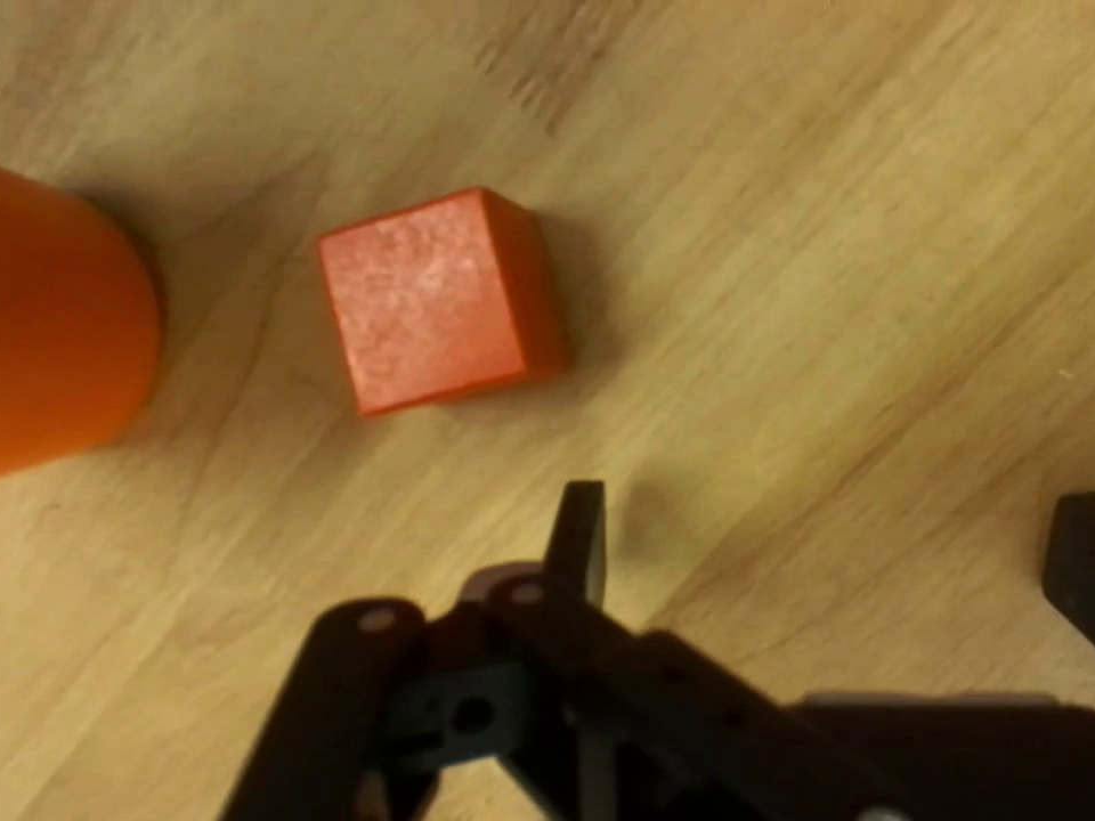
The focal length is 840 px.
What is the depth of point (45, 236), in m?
0.148
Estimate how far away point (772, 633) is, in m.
0.168
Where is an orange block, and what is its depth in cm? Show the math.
Location: (436, 275)
Endpoints: (338, 325), (548, 273)
Apparent size = √((548 - 338)² + (325 - 273)²) = 216 px
Real size ≈ 3.9 cm
Depth = focal length × real size / apparent size = 840 × 3.9 / 216 = 15.2 cm
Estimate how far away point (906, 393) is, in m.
0.160
